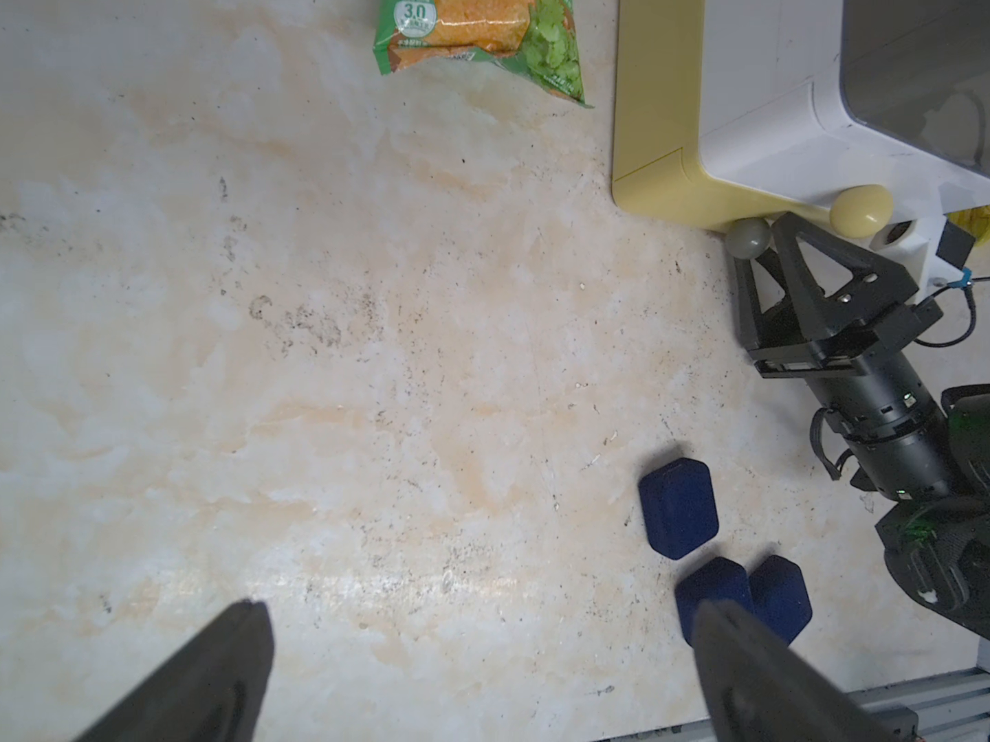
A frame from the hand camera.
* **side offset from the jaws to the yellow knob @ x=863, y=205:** Right by 224 mm
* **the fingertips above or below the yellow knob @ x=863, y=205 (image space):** Below
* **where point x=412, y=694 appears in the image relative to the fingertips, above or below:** Below
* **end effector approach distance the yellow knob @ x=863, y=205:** 206 mm
